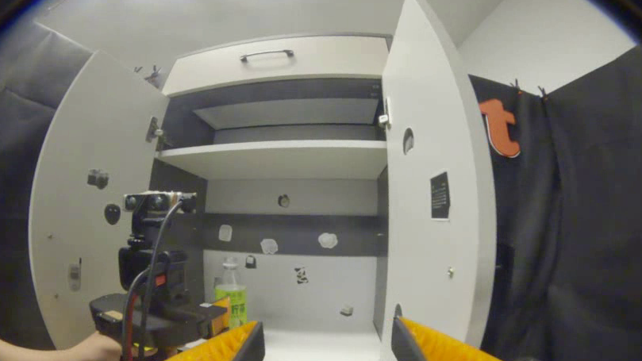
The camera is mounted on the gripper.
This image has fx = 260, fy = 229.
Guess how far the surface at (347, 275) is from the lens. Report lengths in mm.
Around 645 millimetres.
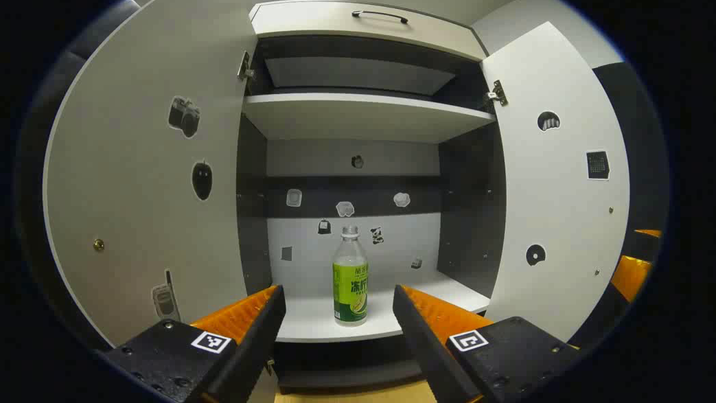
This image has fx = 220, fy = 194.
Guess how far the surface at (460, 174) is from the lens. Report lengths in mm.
Around 518 millimetres.
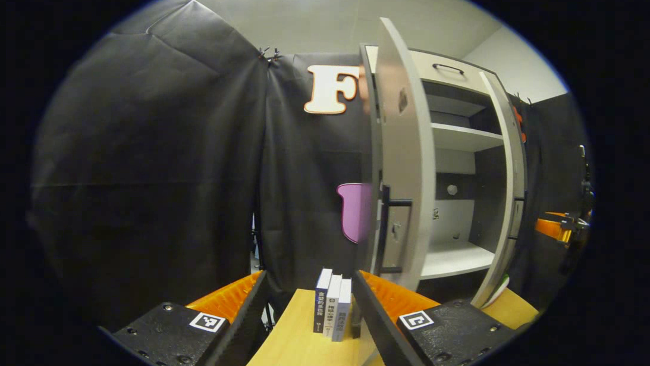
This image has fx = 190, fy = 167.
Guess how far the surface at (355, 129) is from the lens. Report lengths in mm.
Around 739 millimetres.
